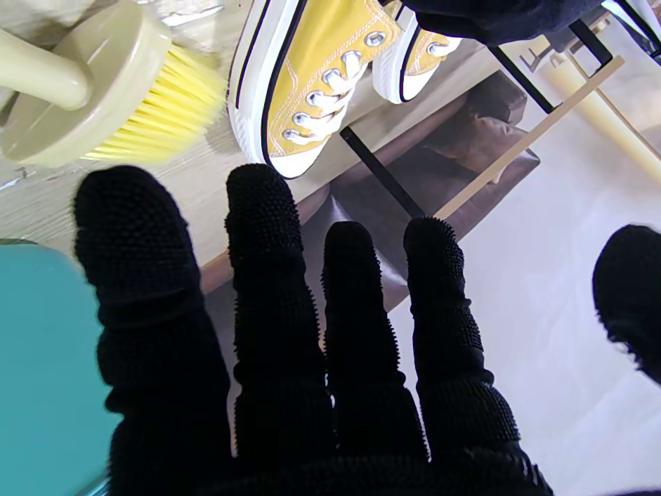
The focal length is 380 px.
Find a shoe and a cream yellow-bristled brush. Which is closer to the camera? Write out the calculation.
Shoe: at (313, 41), depth ≈ 20.0 cm
Cream yellow-bristled brush: at (119, 100), depth ≈ 16.3 cm
Depths: 16.3 < 20.0
Answer: cream yellow-bristled brush
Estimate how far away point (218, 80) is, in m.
0.219
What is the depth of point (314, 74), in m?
0.222
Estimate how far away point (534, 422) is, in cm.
57.4
